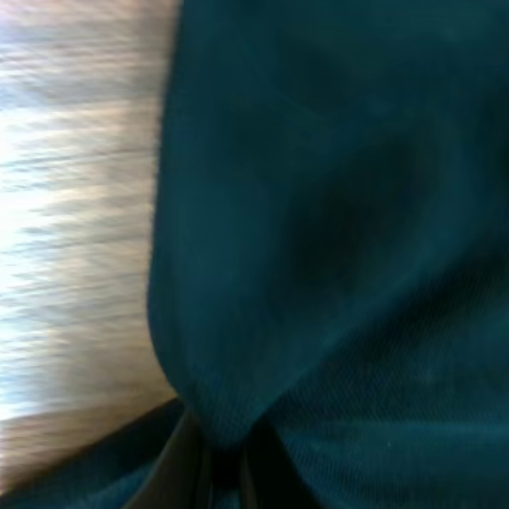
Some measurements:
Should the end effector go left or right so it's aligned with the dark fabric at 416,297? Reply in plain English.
With the gripper as reference, the dark fabric at 416,297 sits to the right.
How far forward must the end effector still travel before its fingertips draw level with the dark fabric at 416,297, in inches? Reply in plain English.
The approach-axis offset between the TCP and the dark fabric at 416,297 is 1.0 inches.
